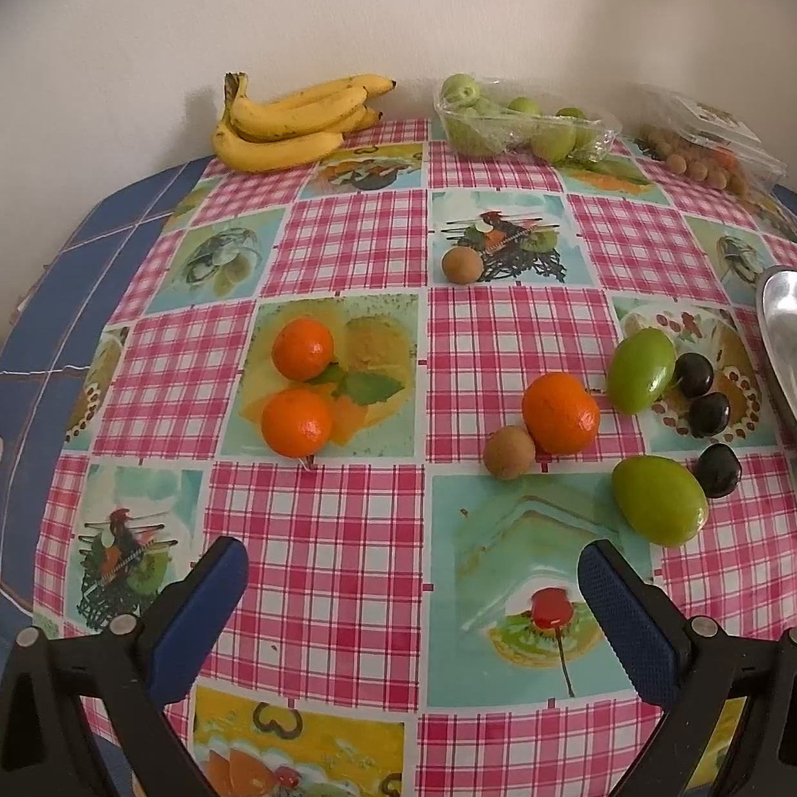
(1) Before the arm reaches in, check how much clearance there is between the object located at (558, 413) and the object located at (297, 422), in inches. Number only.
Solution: 3.6
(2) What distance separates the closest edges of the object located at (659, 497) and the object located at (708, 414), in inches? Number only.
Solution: 1.8
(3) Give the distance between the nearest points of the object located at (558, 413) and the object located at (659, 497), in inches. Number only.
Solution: 0.7
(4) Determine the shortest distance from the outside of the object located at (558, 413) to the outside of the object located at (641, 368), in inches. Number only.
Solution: 0.7
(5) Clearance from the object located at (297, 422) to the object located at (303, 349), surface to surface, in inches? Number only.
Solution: 0.7
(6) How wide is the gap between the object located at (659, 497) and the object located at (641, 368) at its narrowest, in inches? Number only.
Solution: 1.1
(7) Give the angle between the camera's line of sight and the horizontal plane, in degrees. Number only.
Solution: 60
